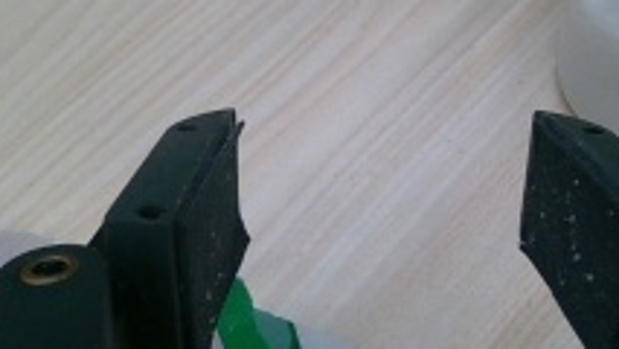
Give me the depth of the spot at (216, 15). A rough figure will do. 25 cm
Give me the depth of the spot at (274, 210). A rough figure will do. 20 cm
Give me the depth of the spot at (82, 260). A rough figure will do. 7 cm
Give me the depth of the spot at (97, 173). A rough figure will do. 22 cm
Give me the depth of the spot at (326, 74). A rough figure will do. 22 cm
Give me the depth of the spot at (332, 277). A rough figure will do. 18 cm
